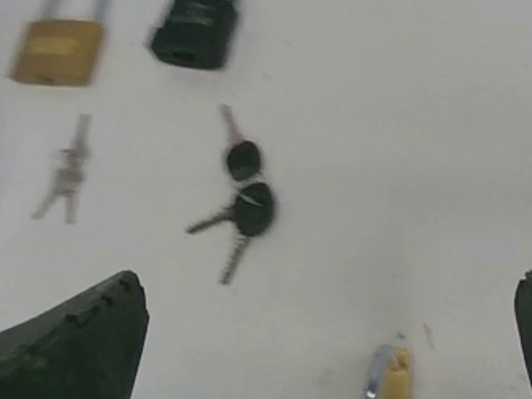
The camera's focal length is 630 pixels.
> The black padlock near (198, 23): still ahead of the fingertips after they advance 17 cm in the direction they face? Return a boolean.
True
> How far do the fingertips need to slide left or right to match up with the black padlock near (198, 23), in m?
0.099 left
